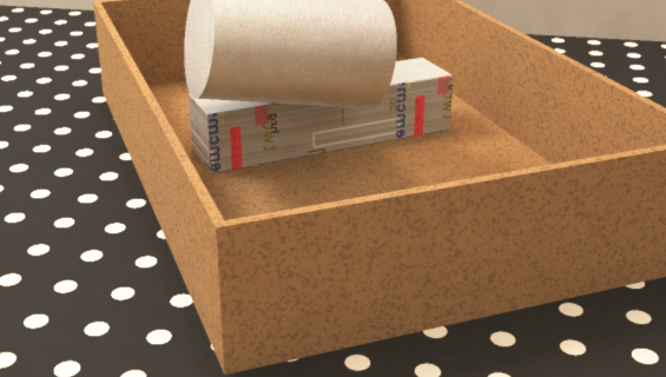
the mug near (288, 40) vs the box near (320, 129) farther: the box
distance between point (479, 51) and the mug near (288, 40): 20 centimetres
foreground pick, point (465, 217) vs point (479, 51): point (465, 217)
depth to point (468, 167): 61 centimetres
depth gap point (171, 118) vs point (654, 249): 20 centimetres
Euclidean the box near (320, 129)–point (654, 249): 23 centimetres
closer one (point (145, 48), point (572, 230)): point (572, 230)
